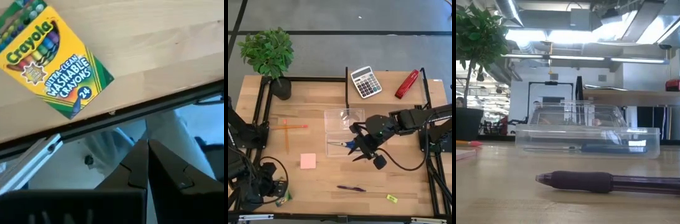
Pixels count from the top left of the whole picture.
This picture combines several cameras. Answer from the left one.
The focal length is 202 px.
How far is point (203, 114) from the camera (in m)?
1.32
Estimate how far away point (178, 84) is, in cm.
31.4
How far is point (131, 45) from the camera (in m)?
0.25
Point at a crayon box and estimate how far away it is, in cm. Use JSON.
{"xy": [45, 59], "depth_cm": 19.6}
